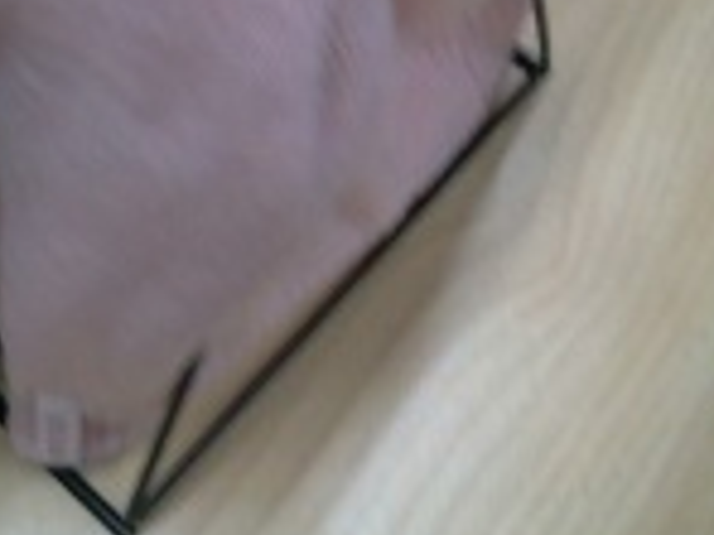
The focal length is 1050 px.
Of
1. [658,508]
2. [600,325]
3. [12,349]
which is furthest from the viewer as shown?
[600,325]

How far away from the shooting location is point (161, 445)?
259 millimetres

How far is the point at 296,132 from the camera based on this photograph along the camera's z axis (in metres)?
0.15

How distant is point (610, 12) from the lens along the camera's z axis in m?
0.35

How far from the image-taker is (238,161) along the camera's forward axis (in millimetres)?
155

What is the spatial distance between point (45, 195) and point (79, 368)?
5.1cm

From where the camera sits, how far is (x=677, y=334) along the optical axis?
0.30 meters

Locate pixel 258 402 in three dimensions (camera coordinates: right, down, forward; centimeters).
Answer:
(-2.7, 3.5, 27.9)

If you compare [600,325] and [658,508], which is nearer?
[658,508]

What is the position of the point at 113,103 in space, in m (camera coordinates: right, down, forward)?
(-0.037, -0.025, 0.156)

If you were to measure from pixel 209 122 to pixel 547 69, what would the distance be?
8.12 inches

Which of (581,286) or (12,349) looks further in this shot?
(581,286)

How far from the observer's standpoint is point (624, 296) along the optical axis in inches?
11.99

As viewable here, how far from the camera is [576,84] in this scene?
1.108ft

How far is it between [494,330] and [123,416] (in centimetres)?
10.8

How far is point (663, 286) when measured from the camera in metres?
0.31

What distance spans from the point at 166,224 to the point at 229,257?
0.040ft

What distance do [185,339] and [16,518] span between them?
9.2 centimetres

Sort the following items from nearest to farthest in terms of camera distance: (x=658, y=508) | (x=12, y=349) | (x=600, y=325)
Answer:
(x=12, y=349) → (x=658, y=508) → (x=600, y=325)

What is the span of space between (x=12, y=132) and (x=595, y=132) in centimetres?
20.6

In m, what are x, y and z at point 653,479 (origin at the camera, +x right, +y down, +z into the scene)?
(0.072, 0.052, 0.282)

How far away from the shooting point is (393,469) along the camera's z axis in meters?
0.28
